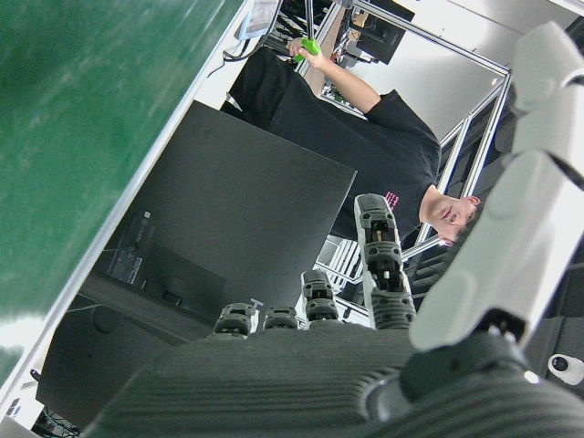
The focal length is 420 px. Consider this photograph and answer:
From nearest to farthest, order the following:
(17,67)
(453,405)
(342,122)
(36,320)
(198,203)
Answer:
(453,405) < (17,67) < (36,320) < (198,203) < (342,122)

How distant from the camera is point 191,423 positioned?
0.245 ft

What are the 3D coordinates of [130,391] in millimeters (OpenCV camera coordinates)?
(-32, 33, 82)

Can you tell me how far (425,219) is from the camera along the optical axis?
5.066 ft

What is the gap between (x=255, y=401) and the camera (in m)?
0.075

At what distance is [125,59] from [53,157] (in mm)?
48

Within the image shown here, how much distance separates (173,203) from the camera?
23.52 inches

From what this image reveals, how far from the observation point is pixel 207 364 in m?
0.084

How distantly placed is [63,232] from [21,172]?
53 millimetres

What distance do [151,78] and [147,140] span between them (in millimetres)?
42

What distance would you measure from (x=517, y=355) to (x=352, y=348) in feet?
0.106

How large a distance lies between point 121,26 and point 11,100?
5.3 centimetres

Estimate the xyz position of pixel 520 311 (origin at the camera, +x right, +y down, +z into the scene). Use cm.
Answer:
(3.8, 1.5, 7.1)

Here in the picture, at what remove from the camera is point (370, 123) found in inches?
60.86

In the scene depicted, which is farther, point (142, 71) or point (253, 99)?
point (253, 99)

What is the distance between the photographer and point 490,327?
0.074m

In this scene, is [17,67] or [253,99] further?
[253,99]

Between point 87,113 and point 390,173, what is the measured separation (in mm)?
1419

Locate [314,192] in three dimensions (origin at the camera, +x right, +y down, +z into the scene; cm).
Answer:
(2.8, -4.0, 56.9)

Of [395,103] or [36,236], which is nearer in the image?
[36,236]

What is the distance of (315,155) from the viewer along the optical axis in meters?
0.572

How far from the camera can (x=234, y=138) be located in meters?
0.585

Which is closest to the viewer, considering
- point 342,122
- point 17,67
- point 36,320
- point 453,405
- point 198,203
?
point 453,405
